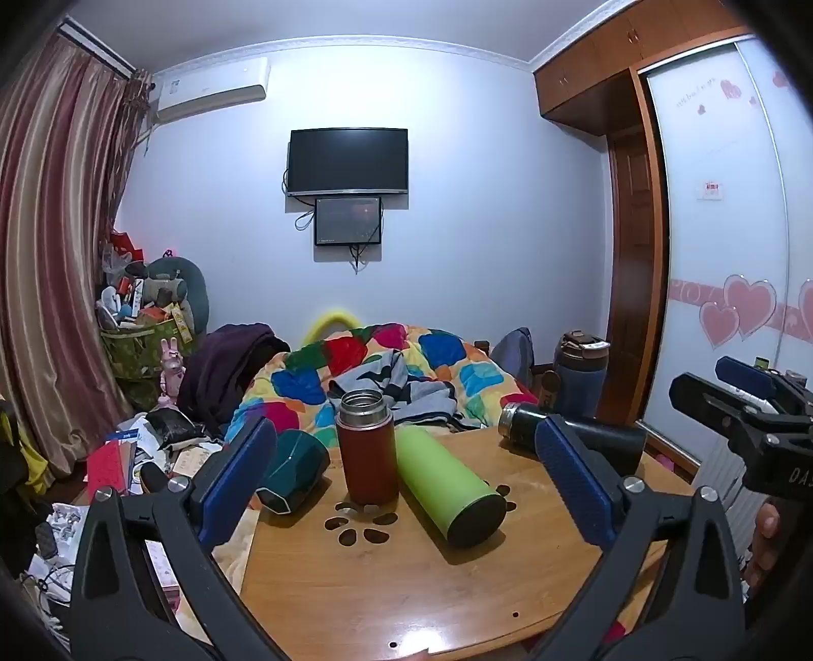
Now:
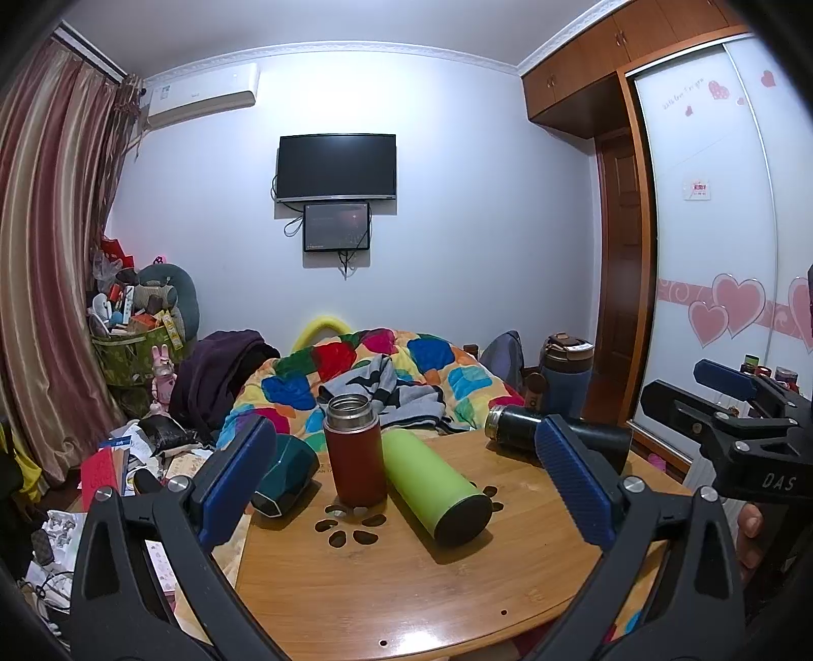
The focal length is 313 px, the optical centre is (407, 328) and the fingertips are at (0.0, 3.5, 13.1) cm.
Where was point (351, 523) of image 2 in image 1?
[362, 521]
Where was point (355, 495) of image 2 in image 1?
[366, 493]
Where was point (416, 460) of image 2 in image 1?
[429, 458]
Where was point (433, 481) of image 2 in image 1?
[446, 480]
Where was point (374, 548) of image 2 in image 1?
[385, 548]
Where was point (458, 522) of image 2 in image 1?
[471, 523]
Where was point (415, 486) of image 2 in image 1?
[428, 485]
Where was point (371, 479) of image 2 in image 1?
[382, 477]
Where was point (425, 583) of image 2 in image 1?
[436, 584]
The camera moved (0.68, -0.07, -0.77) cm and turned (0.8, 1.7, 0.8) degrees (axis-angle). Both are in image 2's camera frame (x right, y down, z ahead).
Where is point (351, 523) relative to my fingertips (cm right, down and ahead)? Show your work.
In image 1: (362, 521)
Lens distortion: too large to triangulate
Estimated depth ≈ 29.1 cm
Right of the camera ≈ -6.0 cm
Down from the camera ≈ 21.3 cm
Offset = (right, down, depth) - fingertips = (-6.0, 21.3, 29.1) - (0.0, 3.5, 13.1) = (-6.0, 17.8, 16.0) cm
Is that point where the fingertips would close? no
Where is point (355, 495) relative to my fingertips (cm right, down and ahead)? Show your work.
In image 1: (366, 493)
Lens distortion: too large to triangulate
Estimated depth ≈ 31.4 cm
Right of the camera ≈ -5.8 cm
Down from the camera ≈ 18.8 cm
Offset = (right, down, depth) - fingertips = (-5.8, 18.8, 31.4) - (0.0, 3.5, 13.1) = (-5.8, 15.3, 18.3) cm
Is that point where the fingertips would close? no
